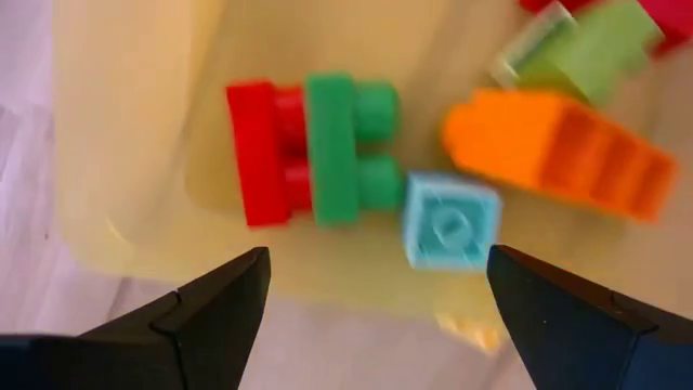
Q: Which is safer from a crop that removes the top part of the photo, the small light-blue block at column 453, row 206 or the orange long block at column 527, row 139?
A: The small light-blue block.
Q: If each half of the frame held a separate inventory, which half's inventory, right or left, would contain the yellow bin at column 153, row 53?
A: Left.
